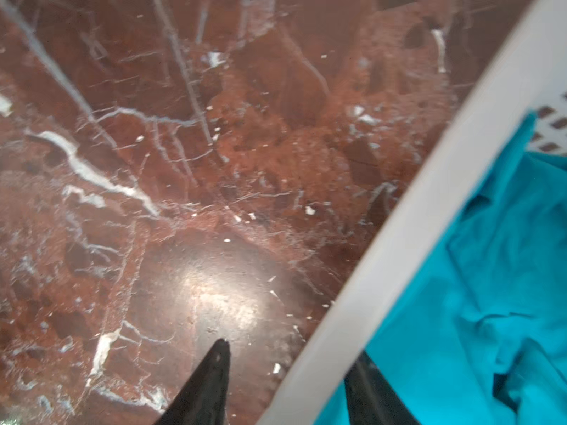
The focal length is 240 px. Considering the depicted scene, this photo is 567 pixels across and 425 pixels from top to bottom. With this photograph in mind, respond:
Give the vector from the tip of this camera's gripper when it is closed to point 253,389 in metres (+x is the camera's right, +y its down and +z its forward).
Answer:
(-0.022, 0.076, 0.088)

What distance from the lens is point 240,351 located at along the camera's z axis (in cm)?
18.1

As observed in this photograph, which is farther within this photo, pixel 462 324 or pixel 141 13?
pixel 141 13

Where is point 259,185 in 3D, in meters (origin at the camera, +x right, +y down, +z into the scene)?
(-0.018, -0.019, 0.175)

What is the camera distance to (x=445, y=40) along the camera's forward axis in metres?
0.160

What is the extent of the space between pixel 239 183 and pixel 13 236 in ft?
0.634

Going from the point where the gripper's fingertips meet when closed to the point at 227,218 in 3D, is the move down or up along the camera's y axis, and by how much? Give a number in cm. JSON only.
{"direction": "up", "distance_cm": 4.7}

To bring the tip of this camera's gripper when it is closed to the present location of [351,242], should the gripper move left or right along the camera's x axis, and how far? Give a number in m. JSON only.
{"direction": "right", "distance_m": 0.049}

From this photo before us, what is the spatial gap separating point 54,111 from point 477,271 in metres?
0.324

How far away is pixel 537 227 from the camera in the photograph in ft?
0.477

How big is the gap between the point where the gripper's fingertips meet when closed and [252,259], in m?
0.088

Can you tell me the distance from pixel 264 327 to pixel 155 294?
0.087m

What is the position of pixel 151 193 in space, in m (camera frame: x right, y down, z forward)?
(-0.101, -0.013, 0.183)

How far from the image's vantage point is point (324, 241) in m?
0.172

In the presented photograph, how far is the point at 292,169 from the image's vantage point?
17.2cm

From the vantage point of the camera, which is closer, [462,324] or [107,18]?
[462,324]

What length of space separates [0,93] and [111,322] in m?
0.193

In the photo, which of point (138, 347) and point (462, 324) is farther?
point (138, 347)

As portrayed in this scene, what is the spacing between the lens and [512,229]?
147 mm

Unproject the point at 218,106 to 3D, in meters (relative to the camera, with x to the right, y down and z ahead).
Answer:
(-0.048, -0.073, 0.176)

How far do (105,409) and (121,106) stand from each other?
0.227 meters

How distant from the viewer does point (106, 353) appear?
192 millimetres

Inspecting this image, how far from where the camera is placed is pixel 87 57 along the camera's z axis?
0.603ft

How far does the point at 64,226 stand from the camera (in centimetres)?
19.1

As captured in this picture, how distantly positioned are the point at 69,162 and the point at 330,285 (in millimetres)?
220
